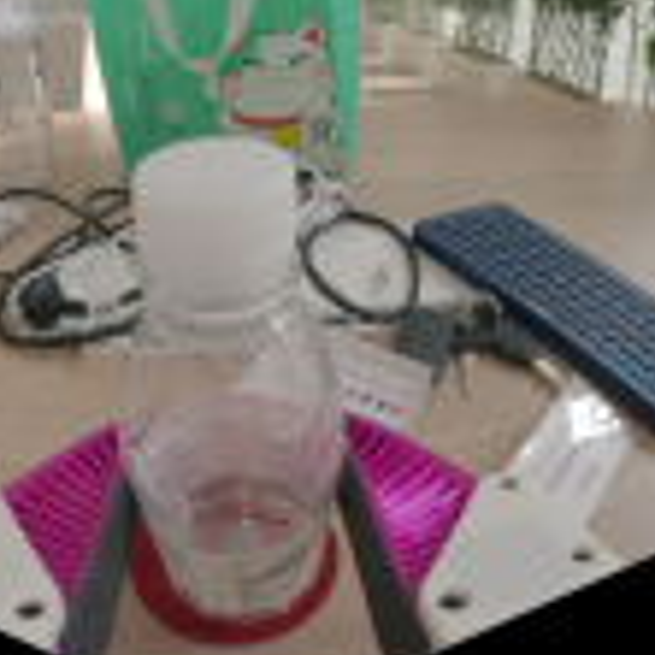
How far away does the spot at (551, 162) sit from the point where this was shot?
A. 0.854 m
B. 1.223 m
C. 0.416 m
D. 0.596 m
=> D
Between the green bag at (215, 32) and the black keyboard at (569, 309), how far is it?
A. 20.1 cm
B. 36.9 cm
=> B
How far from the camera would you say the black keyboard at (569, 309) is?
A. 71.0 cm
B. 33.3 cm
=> B
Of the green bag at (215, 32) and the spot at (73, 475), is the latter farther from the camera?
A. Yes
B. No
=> B
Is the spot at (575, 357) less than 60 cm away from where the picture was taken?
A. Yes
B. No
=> A
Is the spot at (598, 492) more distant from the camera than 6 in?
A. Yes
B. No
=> A
